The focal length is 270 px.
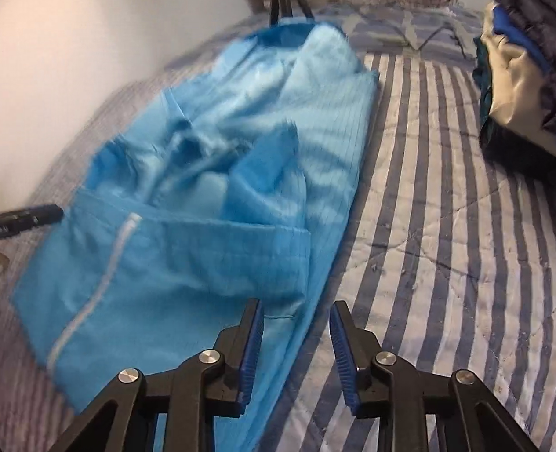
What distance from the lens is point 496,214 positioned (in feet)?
0.578

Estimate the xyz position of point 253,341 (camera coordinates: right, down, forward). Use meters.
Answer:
(-0.009, 0.042, 0.091)

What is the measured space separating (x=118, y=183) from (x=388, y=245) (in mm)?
274

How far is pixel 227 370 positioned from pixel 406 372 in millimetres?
54

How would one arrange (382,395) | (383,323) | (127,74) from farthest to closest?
(127,74) > (383,323) > (382,395)

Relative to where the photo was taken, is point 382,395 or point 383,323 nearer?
point 382,395

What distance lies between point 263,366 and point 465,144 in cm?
27.6

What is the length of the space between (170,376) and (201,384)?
0.051 ft

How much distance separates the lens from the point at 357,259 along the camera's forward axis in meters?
0.181

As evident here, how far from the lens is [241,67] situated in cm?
36.9

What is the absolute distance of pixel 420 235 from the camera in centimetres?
18.0

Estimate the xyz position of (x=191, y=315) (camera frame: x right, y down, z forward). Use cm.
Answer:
(-5.4, 5.5, 15.7)

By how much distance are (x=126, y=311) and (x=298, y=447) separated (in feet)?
0.479

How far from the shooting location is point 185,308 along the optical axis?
0.161m

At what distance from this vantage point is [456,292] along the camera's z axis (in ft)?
0.486

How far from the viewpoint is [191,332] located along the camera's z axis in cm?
15.1

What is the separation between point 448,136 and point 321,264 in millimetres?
209

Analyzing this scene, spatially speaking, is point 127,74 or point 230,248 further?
point 127,74

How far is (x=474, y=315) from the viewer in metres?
0.135

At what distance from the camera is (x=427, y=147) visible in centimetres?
23.1

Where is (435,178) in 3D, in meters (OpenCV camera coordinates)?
(0.138, -0.043, 0.208)

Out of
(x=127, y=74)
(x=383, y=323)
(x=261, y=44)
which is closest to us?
(x=383, y=323)

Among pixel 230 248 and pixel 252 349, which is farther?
pixel 230 248
